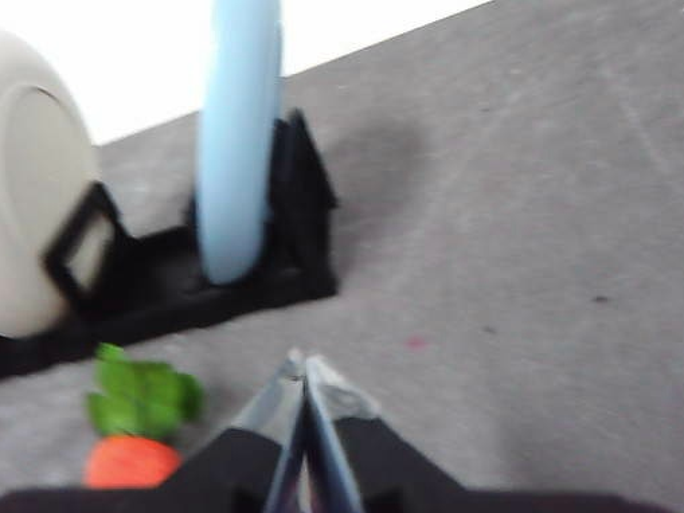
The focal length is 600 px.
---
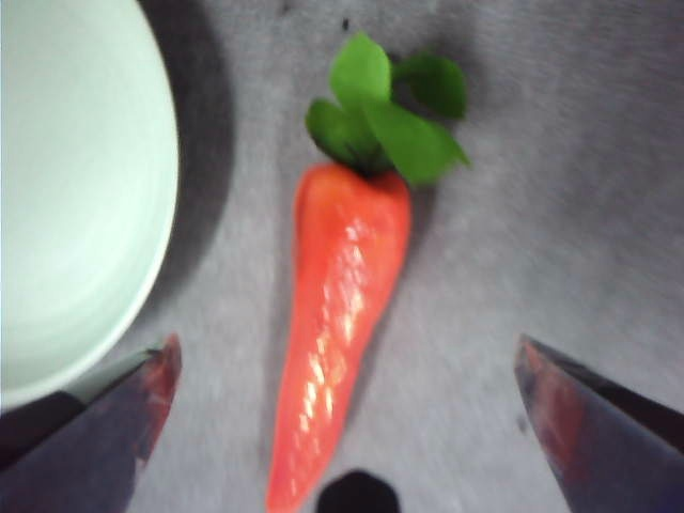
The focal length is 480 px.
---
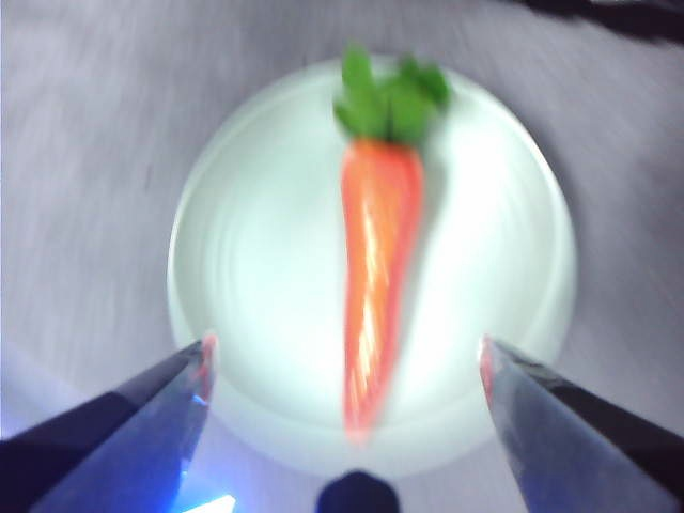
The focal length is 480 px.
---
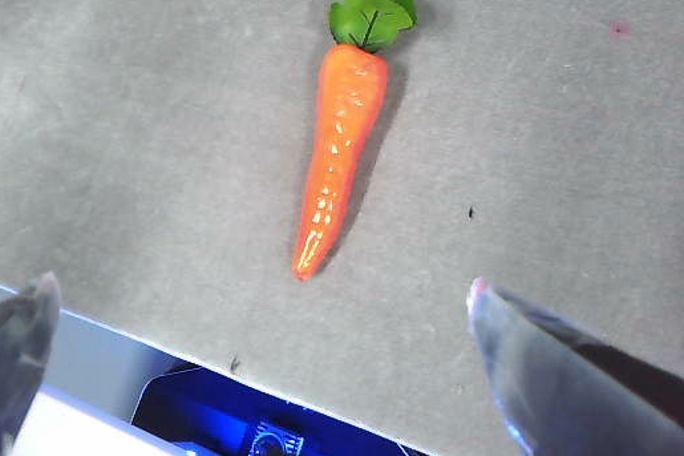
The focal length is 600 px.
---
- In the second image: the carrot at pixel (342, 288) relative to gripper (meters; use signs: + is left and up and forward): (0.003, 0.003, 0.033)
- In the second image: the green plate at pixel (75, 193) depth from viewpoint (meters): 0.209
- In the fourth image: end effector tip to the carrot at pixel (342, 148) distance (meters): 0.224
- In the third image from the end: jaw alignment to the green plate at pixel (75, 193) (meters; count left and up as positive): (0.118, 0.022)
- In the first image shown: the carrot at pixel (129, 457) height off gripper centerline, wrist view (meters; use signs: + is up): -0.110
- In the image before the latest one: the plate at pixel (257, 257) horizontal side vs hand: left
